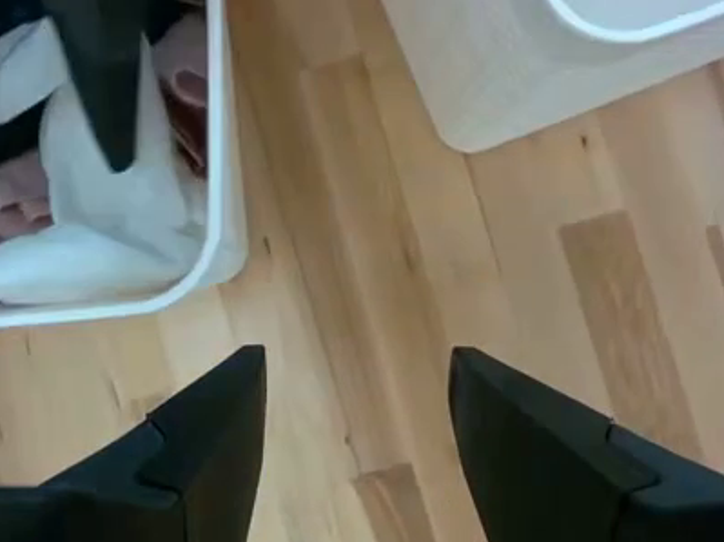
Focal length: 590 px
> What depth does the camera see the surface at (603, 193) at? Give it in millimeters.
roughly 384 mm
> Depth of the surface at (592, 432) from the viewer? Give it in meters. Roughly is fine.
roughly 0.07 m
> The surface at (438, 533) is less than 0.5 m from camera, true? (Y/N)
Y
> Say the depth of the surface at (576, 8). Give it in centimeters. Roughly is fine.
roughly 38 cm
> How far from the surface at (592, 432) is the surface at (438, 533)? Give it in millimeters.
roughly 329 mm
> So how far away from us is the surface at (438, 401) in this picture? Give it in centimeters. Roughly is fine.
roughly 37 cm
